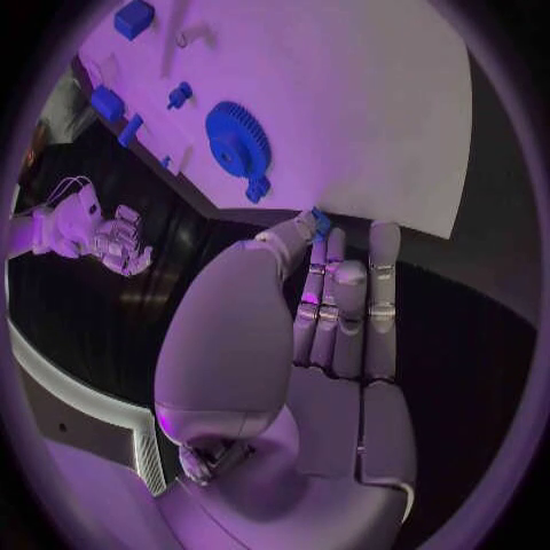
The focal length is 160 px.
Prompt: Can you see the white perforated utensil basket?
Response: no

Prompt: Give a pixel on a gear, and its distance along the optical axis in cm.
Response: (x=237, y=136), 9.5 centimetres

